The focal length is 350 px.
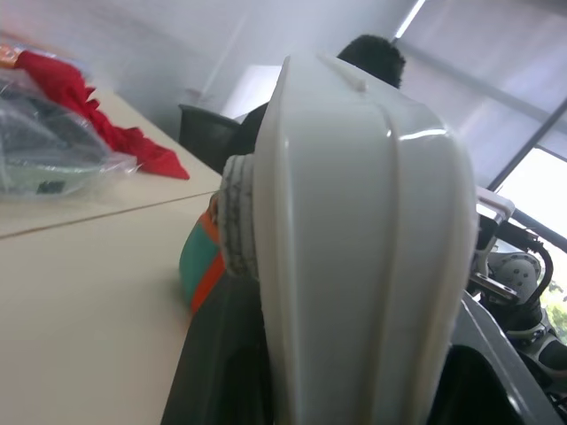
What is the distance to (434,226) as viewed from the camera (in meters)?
0.064

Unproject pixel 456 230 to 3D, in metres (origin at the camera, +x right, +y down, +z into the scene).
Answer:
(0.032, 0.003, 0.064)

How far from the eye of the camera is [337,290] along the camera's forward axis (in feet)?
0.216

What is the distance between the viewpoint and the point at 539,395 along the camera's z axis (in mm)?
60

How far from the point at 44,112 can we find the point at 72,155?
0.268 ft

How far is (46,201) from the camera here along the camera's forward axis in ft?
1.213

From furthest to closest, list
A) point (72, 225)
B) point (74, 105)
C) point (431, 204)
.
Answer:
1. point (74, 105)
2. point (72, 225)
3. point (431, 204)

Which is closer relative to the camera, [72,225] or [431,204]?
[431,204]

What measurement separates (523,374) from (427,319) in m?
0.019

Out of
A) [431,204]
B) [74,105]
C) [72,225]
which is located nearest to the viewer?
[431,204]

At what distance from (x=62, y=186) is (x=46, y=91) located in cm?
26.0

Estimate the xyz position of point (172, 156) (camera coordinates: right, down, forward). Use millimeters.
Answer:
(-199, -104, 628)

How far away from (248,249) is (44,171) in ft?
1.278

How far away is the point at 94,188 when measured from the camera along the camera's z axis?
1.416 ft

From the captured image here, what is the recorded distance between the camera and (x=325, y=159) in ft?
0.208

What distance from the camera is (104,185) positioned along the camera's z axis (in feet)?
1.476

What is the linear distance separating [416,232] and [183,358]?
0.158 ft

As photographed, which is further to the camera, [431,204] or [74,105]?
[74,105]

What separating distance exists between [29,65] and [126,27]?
1.427 ft

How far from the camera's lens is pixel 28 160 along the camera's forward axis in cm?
35.3

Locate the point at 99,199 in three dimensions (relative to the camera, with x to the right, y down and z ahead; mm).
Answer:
(-226, -18, 427)

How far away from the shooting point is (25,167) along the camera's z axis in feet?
1.153
